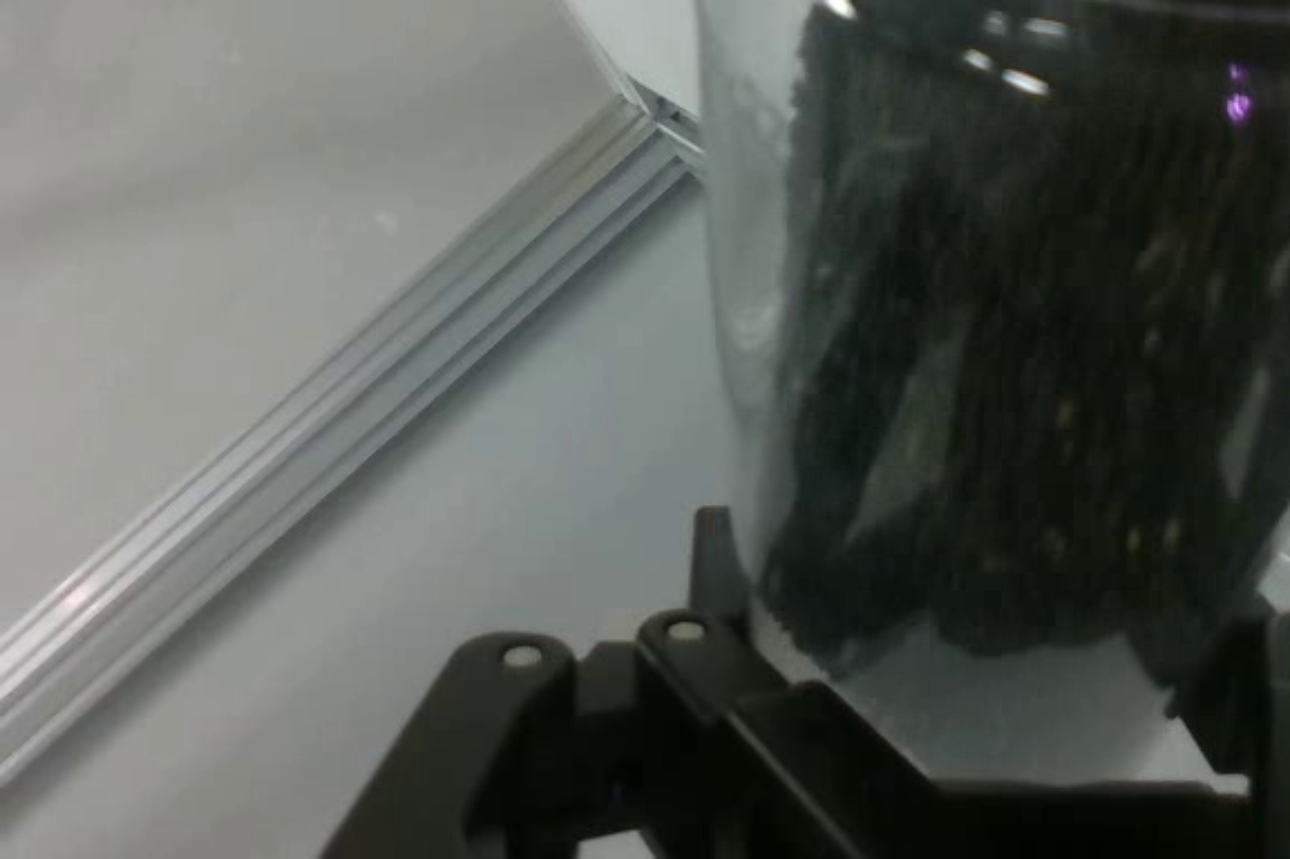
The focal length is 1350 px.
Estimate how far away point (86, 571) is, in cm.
93.9
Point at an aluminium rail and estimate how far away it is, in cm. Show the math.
Position in the image: (338, 435)
Edge pixels: (282, 401), (348, 475)
Size in pixels = sqrt((348 - 282)^2 + (475 - 401)^2) = 99 px
Real size: about 7.1 cm
Depth = focal length * real size / size in pixels = 1350 * 7.1 / 99 = 96.8 cm
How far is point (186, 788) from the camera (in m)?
0.874
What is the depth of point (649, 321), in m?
0.971
